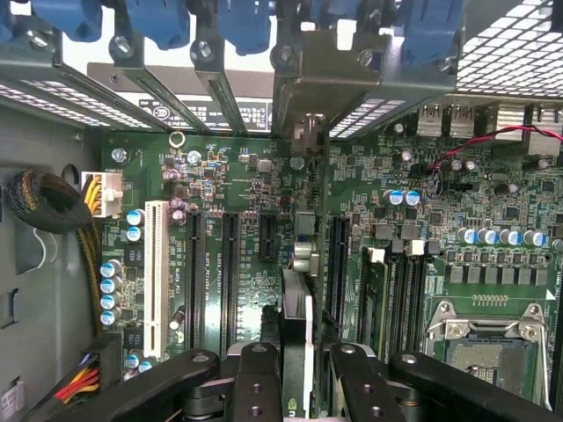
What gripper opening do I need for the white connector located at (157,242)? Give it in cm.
1.3 cm.
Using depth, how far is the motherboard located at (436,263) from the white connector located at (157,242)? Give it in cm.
16.2 cm.
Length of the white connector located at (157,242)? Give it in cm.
8.6 cm.
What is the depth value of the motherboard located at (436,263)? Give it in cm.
20.5 cm.
